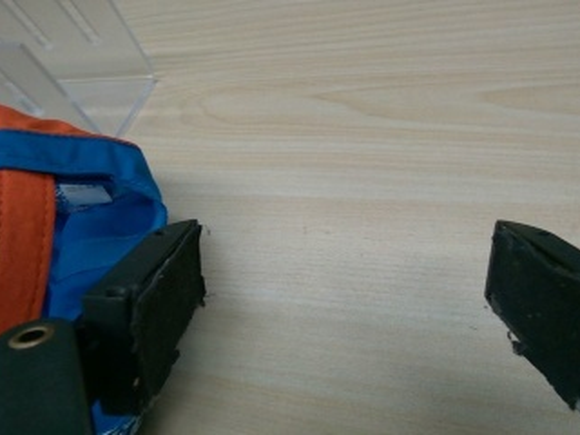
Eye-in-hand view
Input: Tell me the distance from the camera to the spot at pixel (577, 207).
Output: 14.5 centimetres.
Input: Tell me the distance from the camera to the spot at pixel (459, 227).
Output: 15.3 centimetres.
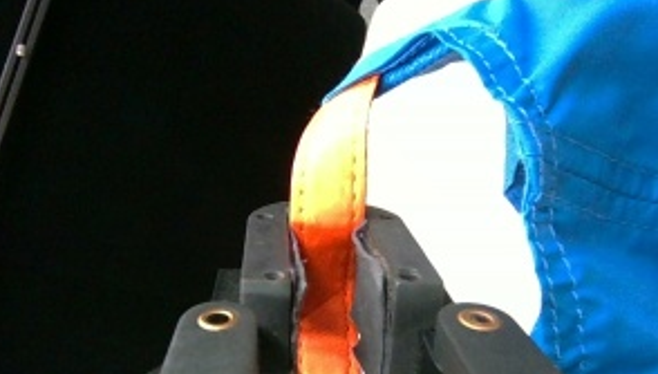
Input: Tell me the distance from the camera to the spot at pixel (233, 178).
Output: 123.5 centimetres.
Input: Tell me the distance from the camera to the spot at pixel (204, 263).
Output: 119.2 centimetres.
